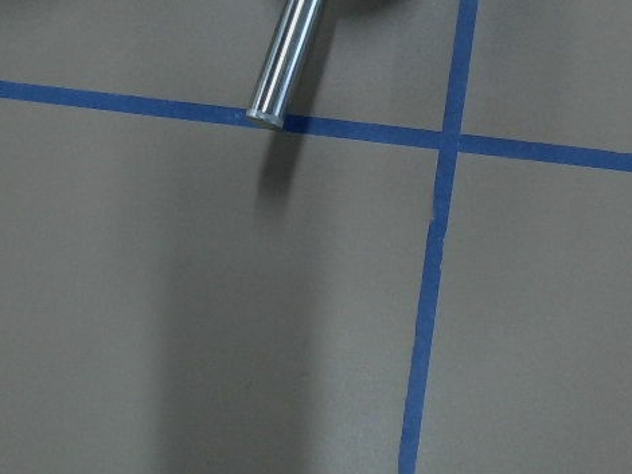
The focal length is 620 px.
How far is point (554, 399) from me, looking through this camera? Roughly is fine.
13 in.

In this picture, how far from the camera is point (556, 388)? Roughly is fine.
13 in.

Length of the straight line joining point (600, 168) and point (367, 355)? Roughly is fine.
6 in.

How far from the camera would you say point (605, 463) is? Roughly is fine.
13 in.

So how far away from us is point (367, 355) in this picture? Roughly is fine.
14 in.

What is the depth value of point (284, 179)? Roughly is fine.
14 in.

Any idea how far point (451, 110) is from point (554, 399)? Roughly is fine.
7 in.

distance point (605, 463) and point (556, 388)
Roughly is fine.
2 in.

